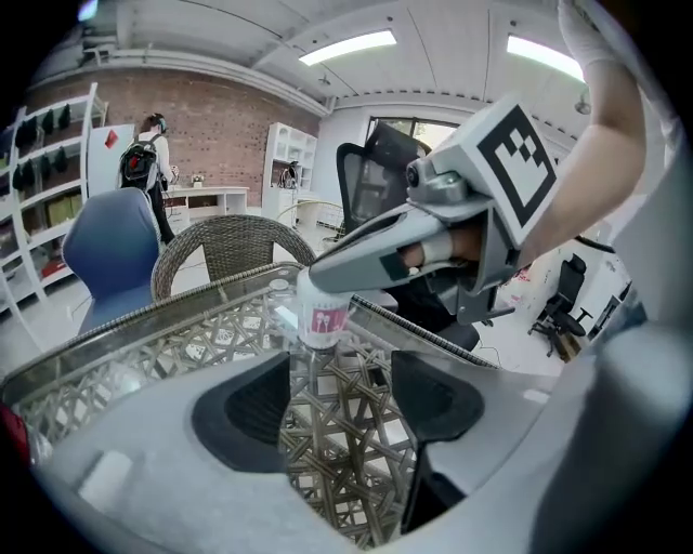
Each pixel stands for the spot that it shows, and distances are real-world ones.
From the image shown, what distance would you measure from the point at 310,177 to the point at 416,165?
152.41 inches

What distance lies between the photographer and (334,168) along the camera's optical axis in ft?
10.492

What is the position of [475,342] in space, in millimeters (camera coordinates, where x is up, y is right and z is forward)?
(-273, 503, 496)

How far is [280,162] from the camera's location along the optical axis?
8.649 ft

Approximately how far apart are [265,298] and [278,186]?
315.3cm

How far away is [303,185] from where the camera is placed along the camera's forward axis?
10.822 ft

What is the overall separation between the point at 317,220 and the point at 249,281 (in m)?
3.755

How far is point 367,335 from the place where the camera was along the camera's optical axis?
0.216 m

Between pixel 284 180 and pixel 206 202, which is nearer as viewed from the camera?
pixel 206 202

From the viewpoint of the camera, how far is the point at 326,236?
312.2cm

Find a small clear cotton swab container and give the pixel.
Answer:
[322,317]

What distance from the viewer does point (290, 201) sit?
2.795 meters

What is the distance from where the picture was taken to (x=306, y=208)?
3522 millimetres

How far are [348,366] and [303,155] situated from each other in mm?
3818

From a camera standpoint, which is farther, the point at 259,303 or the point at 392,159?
the point at 392,159

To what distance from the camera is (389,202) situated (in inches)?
25.72

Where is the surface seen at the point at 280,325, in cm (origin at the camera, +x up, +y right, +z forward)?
(-7.2, -8.6, 20.5)

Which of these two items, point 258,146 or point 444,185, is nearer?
point 444,185
